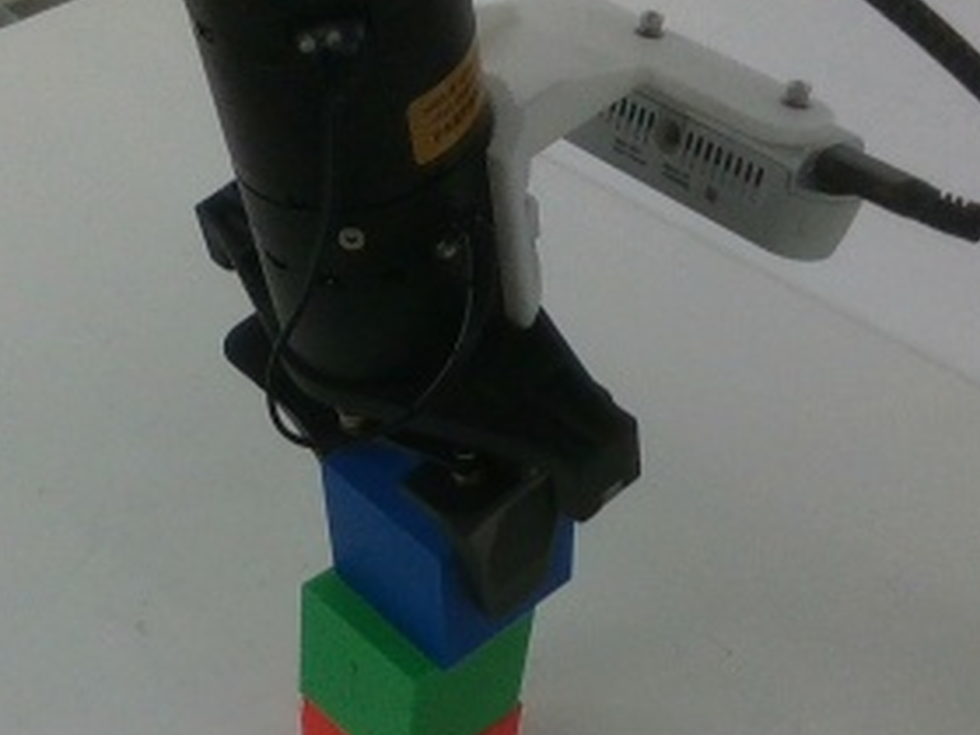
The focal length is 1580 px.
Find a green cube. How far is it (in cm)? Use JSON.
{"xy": [411, 708], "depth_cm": 44.9}
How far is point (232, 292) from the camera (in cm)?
71.0
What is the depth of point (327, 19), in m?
0.280
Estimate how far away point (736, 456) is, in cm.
65.9
